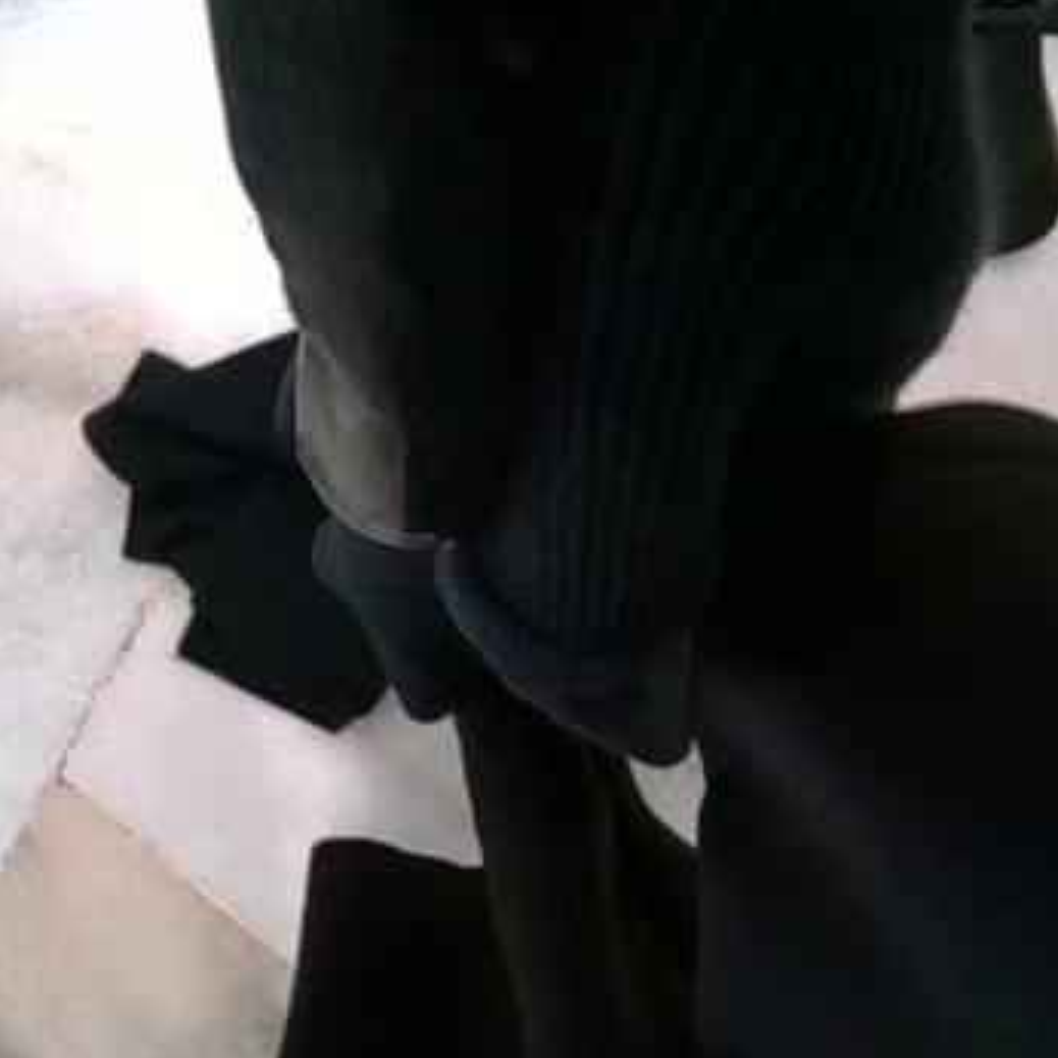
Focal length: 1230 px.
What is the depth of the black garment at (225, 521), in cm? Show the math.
Real span ≈ 16.4 cm
Edge pixels: (185, 370), (274, 701)
Span in pixels = √((274 - 185)² + (701 - 370)²) = 343 px
Depth = focal length · real span / span in pixels = 1230 · 16.4 / 343 = 58.8 cm
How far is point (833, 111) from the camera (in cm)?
6.9
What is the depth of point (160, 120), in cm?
58.4
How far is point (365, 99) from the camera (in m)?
0.070
